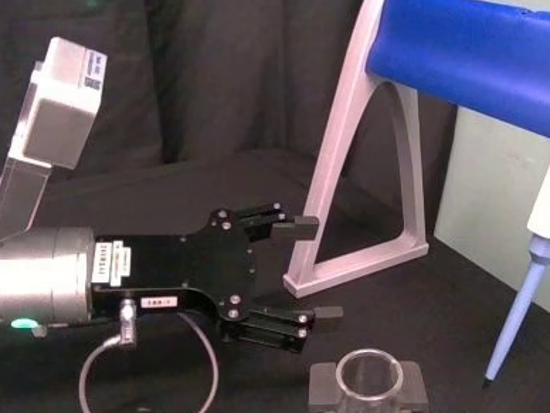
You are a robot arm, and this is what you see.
What's the depth to the point at (281, 234), in m? Round it.

0.40 meters

Work out how far the point at (454, 284) is from the point at (87, 276). Give it in m. Round it.

0.36 meters

How far off is the point at (64, 361) from whoever took this picture, in m? Round it.

0.44 meters

Let me know the depth of the point at (47, 108). Give it in m. Round it.

0.23 meters

Could you check which is nearer to the camera, the point at (333, 158) or the point at (87, 276)?

the point at (87, 276)

how far between the point at (281, 234) and the point at (333, 158)
Give it in m. Round it.

0.11 meters

Judging by depth only, is the point at (454, 284) nearer to the viewer than the point at (98, 81)? Answer yes or no.

no

